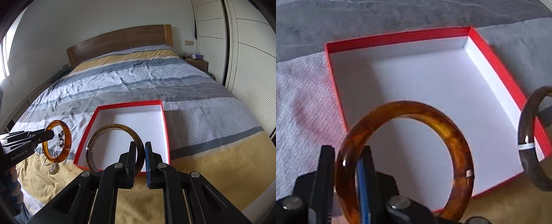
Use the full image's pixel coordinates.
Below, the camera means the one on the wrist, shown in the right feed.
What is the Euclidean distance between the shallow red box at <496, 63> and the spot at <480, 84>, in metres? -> Best guess: 0.037 metres.
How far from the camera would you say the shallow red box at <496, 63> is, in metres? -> It's 0.319 metres away.
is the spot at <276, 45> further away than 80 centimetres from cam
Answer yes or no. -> No
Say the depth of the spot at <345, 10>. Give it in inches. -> It's 15.5 inches away.
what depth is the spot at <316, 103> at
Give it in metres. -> Its depth is about 0.273 metres.
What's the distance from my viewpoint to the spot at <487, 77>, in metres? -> I'd say 0.341 metres.
